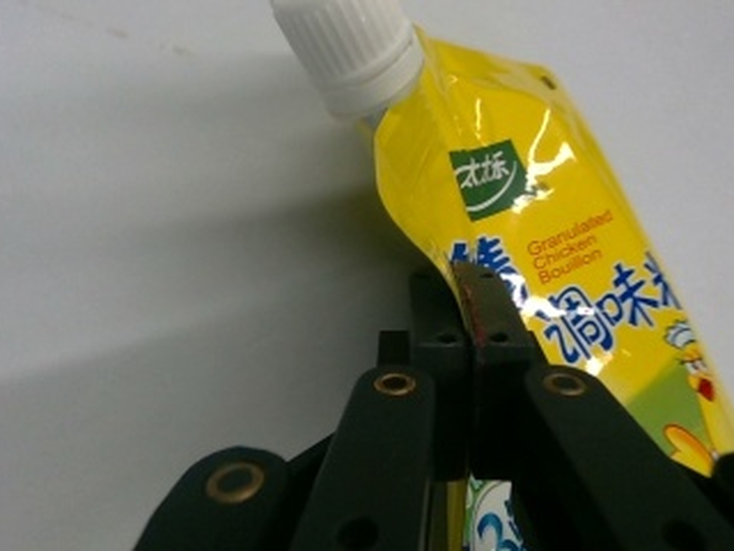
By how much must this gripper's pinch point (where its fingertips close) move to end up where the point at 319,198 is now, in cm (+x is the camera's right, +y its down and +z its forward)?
(-3.0, -2.8, 2.1)

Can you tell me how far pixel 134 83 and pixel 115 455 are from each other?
0.084 meters

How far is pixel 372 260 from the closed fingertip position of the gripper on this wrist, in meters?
0.029

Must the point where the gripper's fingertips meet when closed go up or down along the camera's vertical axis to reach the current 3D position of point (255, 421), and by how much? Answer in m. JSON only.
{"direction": "down", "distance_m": 0.024}

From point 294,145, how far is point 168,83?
33 mm

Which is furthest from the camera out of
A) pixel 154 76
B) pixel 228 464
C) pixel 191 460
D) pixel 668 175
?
pixel 668 175

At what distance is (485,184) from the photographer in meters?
0.108

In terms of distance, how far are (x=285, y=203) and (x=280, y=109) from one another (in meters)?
0.027

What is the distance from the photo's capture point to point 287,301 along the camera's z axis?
12.2 centimetres

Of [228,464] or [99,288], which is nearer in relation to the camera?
[228,464]

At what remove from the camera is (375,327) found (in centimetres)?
12.9

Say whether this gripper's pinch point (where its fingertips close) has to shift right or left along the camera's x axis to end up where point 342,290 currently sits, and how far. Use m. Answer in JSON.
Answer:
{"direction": "left", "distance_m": 0.024}

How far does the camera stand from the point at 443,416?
8.1 centimetres

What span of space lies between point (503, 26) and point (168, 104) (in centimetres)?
12.8

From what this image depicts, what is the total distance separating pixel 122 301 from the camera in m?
0.108

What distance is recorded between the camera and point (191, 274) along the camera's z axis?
11.5 centimetres

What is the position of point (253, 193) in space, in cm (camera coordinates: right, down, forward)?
(-2.8, -2.0, 12.6)

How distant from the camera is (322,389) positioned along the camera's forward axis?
0.390ft

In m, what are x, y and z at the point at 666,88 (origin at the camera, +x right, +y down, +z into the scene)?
(0.138, -0.086, 0.220)

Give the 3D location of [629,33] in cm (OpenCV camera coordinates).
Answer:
(12.1, -11.2, 22.0)

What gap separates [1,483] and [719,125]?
0.967 feet

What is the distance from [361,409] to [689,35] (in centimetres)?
28.1

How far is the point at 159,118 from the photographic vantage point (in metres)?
0.122

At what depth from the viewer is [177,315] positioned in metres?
0.111

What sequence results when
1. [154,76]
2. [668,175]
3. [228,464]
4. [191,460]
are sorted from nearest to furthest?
[228,464]
[191,460]
[154,76]
[668,175]

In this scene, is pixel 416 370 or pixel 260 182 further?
pixel 260 182

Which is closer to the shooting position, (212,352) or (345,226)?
(212,352)
